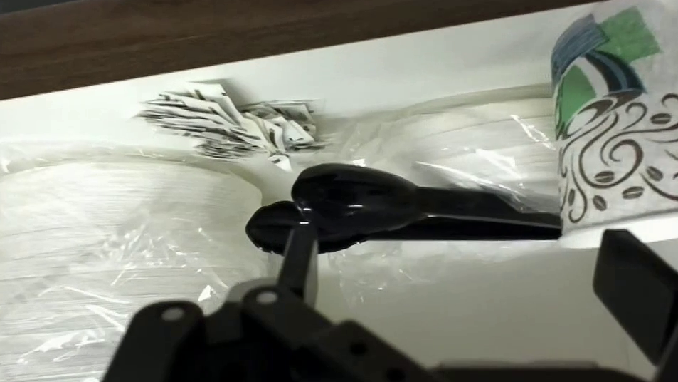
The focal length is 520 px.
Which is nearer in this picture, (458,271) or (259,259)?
(259,259)

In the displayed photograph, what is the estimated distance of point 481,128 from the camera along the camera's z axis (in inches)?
12.65

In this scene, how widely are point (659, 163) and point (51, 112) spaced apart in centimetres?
33.3

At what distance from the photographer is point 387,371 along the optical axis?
0.282 ft

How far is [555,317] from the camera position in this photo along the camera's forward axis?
497mm

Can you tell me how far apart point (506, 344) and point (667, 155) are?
1.048 feet

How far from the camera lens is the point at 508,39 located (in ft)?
0.926

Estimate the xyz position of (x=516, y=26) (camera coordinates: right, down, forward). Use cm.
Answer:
(9.3, -8.6, 27.1)

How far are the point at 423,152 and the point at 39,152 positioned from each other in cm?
26.7

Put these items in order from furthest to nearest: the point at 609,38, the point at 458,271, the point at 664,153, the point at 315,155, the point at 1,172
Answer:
the point at 458,271
the point at 1,172
the point at 315,155
the point at 609,38
the point at 664,153

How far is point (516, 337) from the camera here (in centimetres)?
49.7

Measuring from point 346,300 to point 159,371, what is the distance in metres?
0.425

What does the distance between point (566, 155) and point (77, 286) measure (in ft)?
1.028

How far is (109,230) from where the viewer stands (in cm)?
36.3

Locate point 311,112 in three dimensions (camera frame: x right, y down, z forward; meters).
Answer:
(-0.018, -0.053, 0.351)

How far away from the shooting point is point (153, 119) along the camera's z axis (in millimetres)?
334

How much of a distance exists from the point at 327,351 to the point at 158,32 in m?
0.259

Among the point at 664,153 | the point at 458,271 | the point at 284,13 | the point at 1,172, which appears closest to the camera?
the point at 664,153

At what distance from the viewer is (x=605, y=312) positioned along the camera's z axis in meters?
0.493

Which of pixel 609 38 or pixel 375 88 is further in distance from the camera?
pixel 375 88

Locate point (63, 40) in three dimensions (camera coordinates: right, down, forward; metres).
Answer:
(-0.159, -0.087, 0.309)

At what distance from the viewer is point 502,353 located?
49.4 cm

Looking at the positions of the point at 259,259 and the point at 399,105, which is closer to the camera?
the point at 399,105
